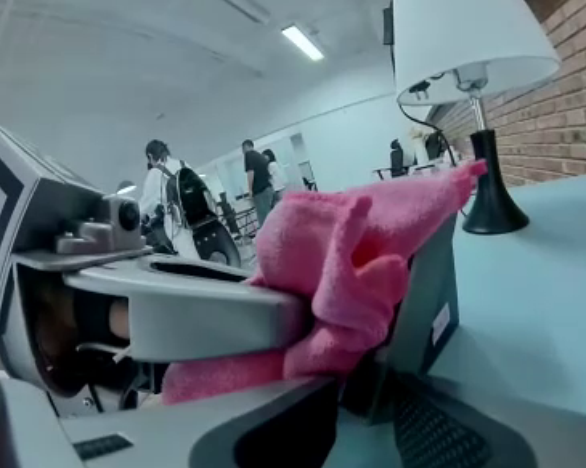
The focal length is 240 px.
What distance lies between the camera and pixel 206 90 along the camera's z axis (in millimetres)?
4625

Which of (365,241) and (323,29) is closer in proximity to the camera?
(365,241)

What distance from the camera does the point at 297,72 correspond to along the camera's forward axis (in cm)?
411.4

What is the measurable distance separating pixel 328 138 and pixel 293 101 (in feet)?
3.188

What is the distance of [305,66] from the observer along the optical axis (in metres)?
4.038

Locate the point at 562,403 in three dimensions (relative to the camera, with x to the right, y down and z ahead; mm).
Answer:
(123, 85, 53)

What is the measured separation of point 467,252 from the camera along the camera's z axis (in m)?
0.233

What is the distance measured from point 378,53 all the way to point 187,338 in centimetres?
490.2

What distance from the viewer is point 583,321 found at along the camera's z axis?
0.077 metres

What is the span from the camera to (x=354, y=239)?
88 mm

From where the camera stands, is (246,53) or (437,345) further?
(246,53)

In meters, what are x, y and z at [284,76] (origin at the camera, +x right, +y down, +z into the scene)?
(-0.288, -2.909, 4.203)

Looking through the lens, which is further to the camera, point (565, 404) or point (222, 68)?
point (222, 68)

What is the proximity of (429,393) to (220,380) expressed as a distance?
8.5cm

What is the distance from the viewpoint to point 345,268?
8.5 centimetres

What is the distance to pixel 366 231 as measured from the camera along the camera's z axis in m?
0.093

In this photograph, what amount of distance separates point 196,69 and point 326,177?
293.0 cm

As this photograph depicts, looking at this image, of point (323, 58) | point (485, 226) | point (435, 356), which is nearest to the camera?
point (435, 356)

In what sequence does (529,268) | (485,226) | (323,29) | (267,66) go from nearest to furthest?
(529,268), (485,226), (323,29), (267,66)

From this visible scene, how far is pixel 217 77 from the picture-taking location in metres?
4.201

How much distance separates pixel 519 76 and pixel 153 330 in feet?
1.417

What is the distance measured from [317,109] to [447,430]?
473.9 centimetres

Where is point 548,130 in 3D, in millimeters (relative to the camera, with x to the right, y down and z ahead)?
(950, -446, 565)
